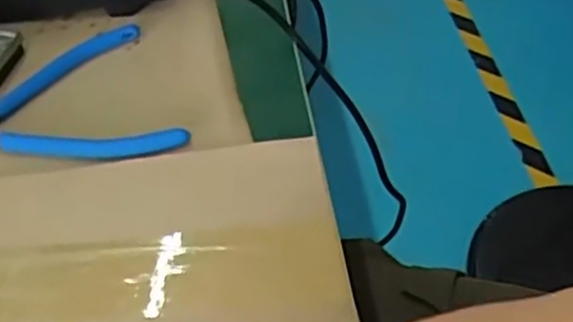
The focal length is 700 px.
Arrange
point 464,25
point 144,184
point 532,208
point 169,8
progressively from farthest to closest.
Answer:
1. point 464,25
2. point 532,208
3. point 169,8
4. point 144,184

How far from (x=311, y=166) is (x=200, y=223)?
0.065m

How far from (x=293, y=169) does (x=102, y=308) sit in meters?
0.117

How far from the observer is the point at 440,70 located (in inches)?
65.71

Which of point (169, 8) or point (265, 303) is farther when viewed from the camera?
point (169, 8)

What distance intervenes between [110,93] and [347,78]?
50.90 inches

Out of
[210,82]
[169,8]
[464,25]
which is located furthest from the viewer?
[464,25]

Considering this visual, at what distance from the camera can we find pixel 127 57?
45.4cm

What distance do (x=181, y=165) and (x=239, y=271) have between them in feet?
0.238

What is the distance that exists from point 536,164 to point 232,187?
1205 millimetres

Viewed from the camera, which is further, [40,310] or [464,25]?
[464,25]

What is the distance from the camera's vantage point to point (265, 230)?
1.126ft

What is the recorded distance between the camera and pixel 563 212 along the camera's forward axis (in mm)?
1128

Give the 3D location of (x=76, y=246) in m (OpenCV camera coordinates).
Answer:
(-0.101, 0.041, 0.338)

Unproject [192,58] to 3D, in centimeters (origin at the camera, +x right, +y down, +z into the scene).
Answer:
(-6.0, -6.5, 44.5)

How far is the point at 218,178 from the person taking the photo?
1.193ft

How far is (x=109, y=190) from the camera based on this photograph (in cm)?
36.3

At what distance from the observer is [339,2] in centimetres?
177.7

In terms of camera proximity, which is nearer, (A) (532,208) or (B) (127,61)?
(B) (127,61)

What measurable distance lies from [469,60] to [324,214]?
4.620ft

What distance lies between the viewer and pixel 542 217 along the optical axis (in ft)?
3.713

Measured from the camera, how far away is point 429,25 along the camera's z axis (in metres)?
1.724

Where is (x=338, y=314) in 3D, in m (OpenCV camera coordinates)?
(0.023, 0.068, 0.315)
